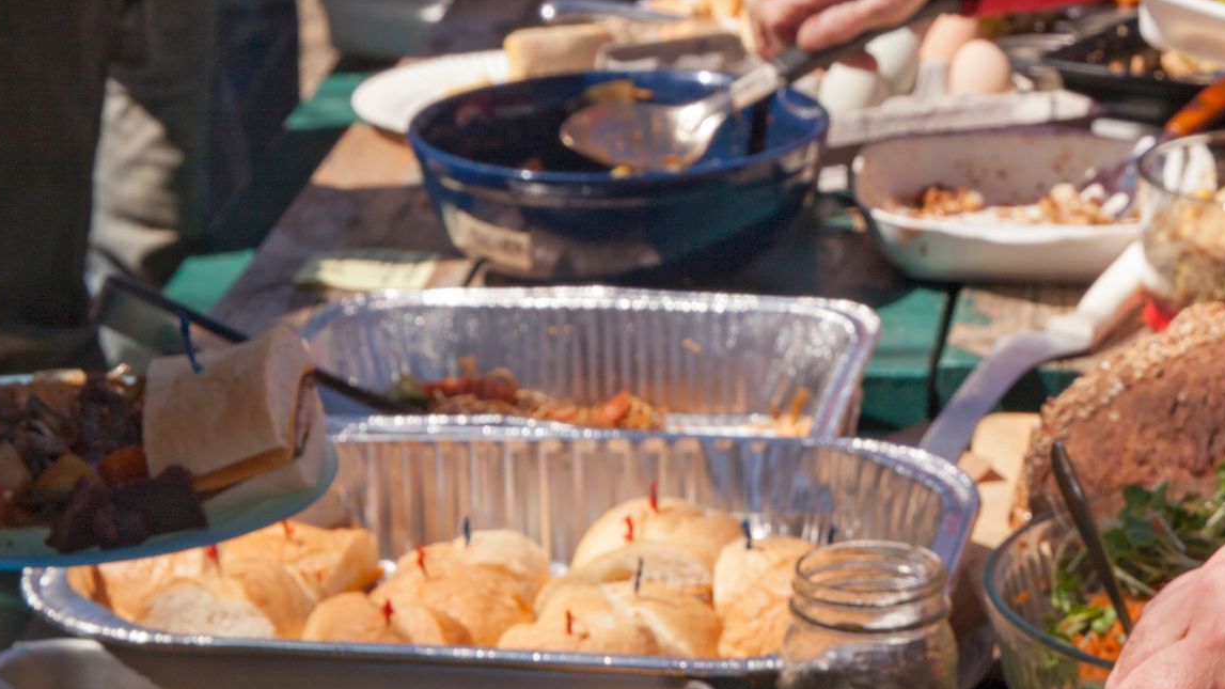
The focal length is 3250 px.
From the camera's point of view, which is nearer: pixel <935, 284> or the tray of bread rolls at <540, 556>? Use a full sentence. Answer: Between pixel <935, 284> and the tray of bread rolls at <540, 556>, the one closer to the camera is the tray of bread rolls at <540, 556>.
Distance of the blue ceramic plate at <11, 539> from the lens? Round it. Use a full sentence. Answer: The camera is separated from the blue ceramic plate at <11, 539> by 117 centimeters.
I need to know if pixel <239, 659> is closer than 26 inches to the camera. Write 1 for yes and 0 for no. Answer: 0
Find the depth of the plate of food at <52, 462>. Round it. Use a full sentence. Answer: The range from the camera to the plate of food at <52, 462> is 121 centimeters.
